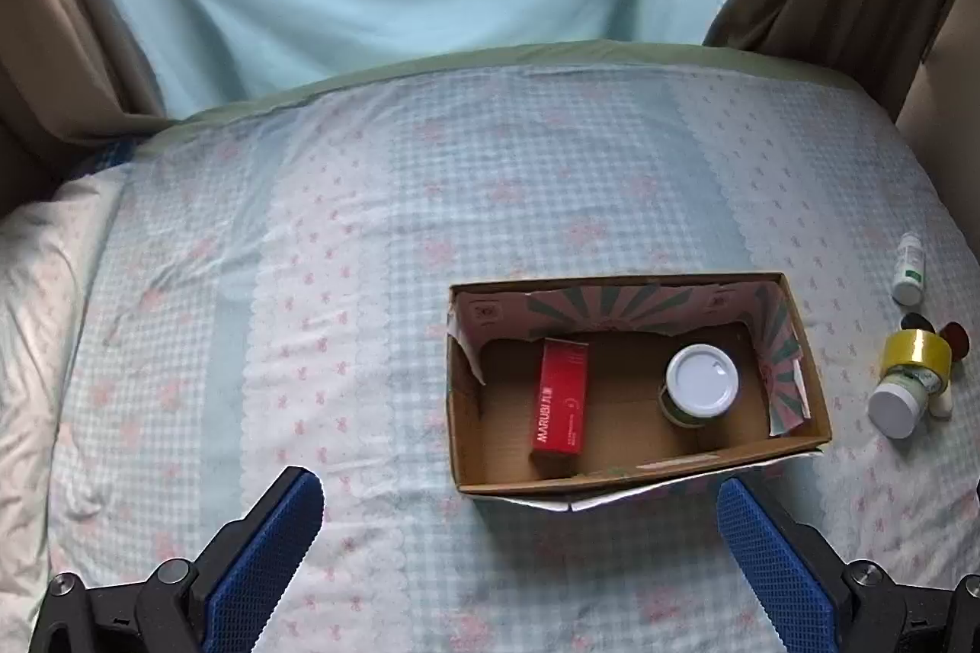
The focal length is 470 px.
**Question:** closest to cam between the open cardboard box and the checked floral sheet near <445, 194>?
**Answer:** open cardboard box

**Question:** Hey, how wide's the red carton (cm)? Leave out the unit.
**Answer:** 4.3

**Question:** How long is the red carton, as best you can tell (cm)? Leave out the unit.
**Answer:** 10.6

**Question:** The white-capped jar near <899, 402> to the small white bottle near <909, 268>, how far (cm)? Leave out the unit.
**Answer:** 21.0

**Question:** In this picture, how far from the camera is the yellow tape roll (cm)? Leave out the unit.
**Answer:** 38.4

